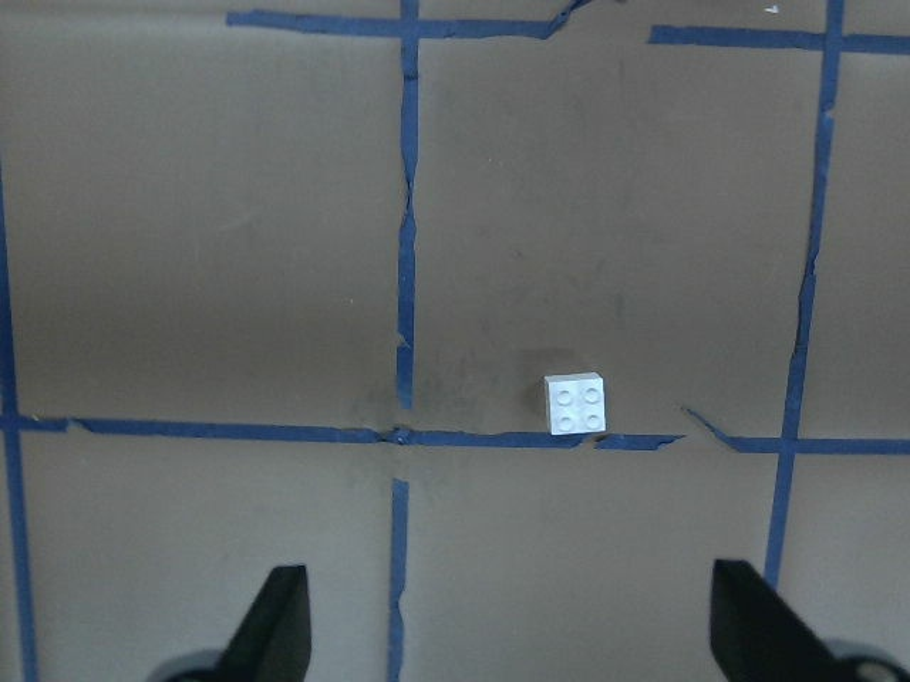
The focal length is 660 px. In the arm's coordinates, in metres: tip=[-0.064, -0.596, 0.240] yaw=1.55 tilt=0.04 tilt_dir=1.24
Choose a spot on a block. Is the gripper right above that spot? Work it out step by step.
Block: pixel (576, 398)
Spot straight below the gripper: (465, 387)
Gap right in the picture ≈ 0.064 m
Gap up in the picture ≈ -0.005 m
Picture right, in the arm's axes = (cos(yaw), sin(yaw)) = (cos(1.55), sin(1.55)) = (0.021, 1.000)
Picture up, in the arm's axes = (-sin(yaw), cos(yaw)) = (-1.000, 0.021)
Move = gap right × picture right + gap up × picture up = 0.064 × (0.021, 1.000) + (-0.005) × (-1.000, 0.021) = (0.006, 0.064) m
Goal = tip + move = (-0.064, -0.596) + (0.006, 0.064) = (-0.058, -0.532) m
Length of the move = √(0.006² + 0.064²) = 0.064 m
Lined up (within 0.02 m)? 0.064 ≥ 0.02, so no
